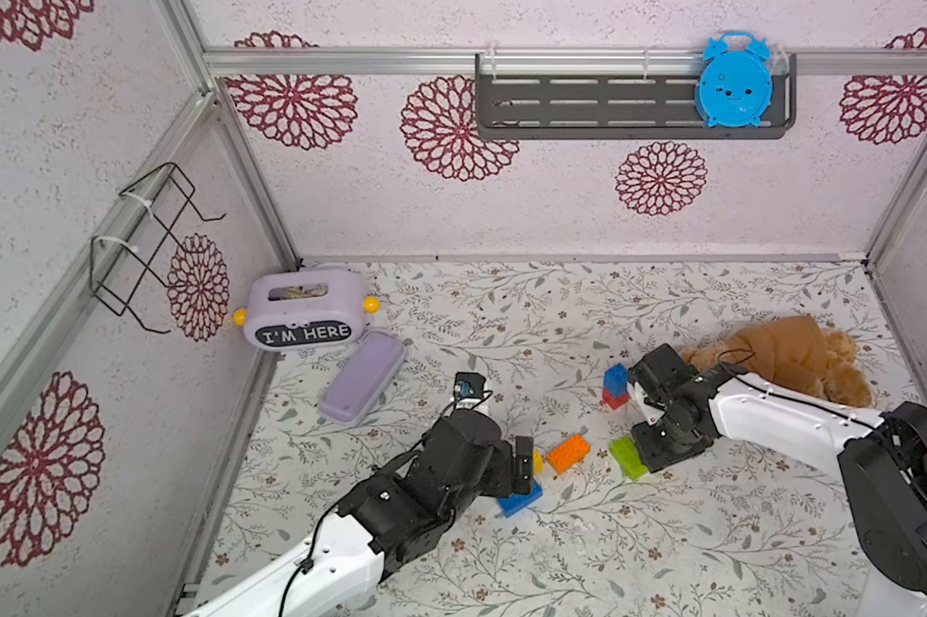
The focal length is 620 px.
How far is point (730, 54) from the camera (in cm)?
90.3
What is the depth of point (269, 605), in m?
0.47
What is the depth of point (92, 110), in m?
0.75
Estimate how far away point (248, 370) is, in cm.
113.3
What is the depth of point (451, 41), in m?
0.94
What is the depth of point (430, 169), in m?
1.12
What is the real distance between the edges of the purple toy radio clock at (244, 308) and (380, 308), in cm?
23.0
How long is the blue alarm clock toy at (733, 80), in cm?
16.4
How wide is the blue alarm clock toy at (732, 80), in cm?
11.0
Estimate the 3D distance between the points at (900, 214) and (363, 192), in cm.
101.4
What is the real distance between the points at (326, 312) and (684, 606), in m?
0.72
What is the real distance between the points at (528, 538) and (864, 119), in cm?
88.4
